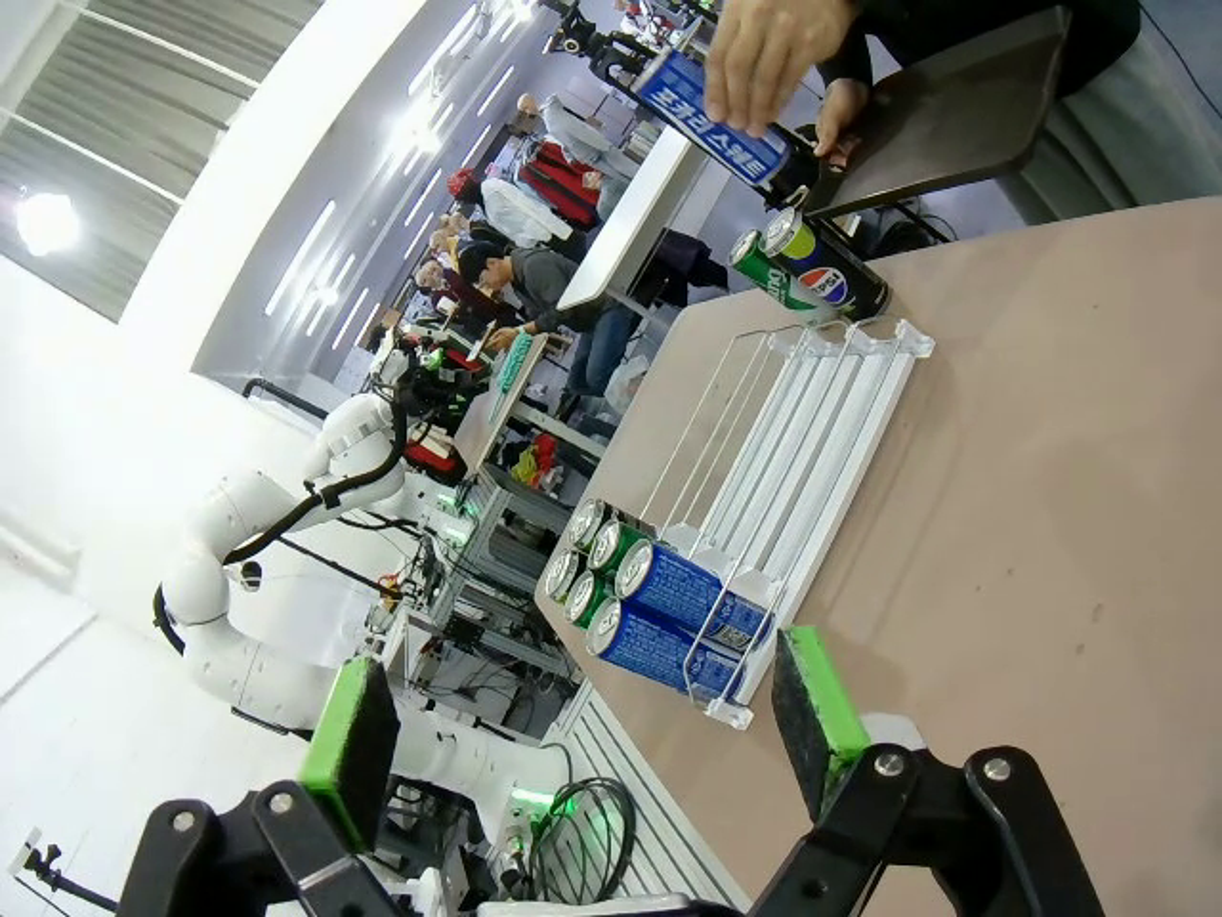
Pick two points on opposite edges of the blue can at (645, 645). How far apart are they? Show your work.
Physical size ≈ 13.4 cm
Edge pixels: (593, 622), (736, 686)
Apparent size = √((736 - 593)² + (686 - 622)²) = 157 px
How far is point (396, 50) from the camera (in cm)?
380.7
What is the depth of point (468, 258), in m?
3.100
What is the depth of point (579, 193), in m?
4.582
